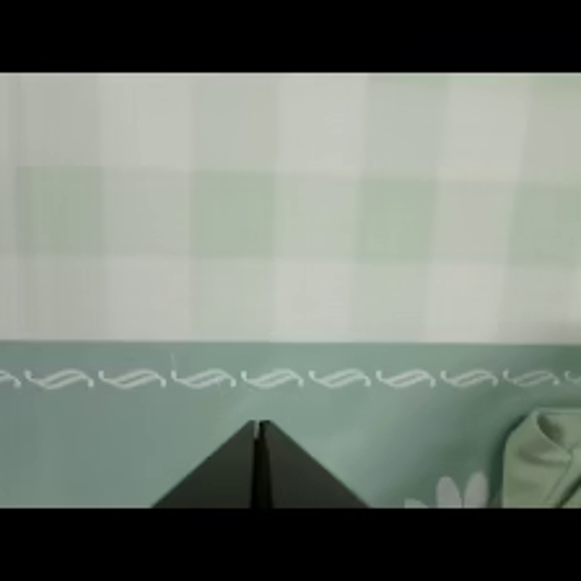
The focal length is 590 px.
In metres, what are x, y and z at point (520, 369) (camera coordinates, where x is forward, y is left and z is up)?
(0.329, -0.148, -0.026)

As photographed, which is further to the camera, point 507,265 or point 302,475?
point 507,265

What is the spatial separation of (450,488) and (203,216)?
209 millimetres

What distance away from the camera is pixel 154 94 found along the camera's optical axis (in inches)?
10.51

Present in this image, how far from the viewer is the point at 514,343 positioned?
325 millimetres

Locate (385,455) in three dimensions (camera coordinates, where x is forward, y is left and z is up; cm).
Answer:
(33.3, -7.4, -7.4)

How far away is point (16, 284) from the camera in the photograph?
0.28 meters

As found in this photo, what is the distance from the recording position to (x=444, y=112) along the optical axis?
0.28 m

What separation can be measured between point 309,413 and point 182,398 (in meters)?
0.07

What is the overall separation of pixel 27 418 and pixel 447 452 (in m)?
0.23

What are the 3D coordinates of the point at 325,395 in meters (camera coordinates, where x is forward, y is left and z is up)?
(0.320, -0.039, -0.039)

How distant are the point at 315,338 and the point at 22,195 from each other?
15.8 centimetres

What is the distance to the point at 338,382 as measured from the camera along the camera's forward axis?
319 mm

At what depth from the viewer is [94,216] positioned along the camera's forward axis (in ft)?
0.92

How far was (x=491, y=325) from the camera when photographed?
0.32 m

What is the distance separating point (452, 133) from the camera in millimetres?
289

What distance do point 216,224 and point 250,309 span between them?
1.83 inches

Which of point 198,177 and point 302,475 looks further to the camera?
point 198,177

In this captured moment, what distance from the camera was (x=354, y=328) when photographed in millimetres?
312

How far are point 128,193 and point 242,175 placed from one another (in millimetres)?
54
